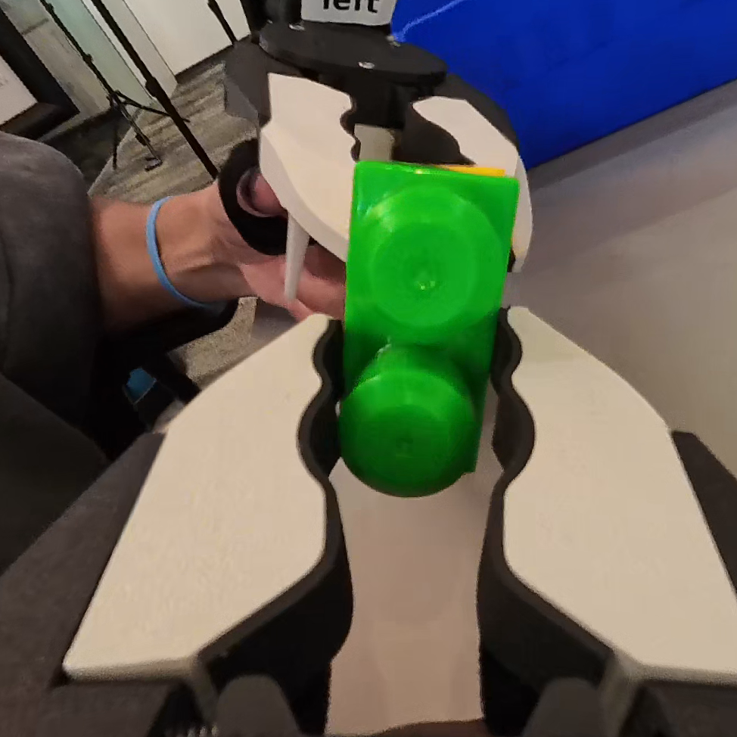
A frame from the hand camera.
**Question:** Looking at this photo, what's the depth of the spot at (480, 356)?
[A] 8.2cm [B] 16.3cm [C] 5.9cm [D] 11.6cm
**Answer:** D

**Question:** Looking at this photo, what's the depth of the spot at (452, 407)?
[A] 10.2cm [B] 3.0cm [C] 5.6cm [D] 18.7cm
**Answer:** A

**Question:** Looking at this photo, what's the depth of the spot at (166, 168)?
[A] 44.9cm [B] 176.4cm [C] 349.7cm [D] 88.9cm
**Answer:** C

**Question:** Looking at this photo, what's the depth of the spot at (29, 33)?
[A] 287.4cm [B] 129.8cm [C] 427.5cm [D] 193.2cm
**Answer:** C

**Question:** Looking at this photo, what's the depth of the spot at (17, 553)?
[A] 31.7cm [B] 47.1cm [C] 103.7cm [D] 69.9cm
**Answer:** A

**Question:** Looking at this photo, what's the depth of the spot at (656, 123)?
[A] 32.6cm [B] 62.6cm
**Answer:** A

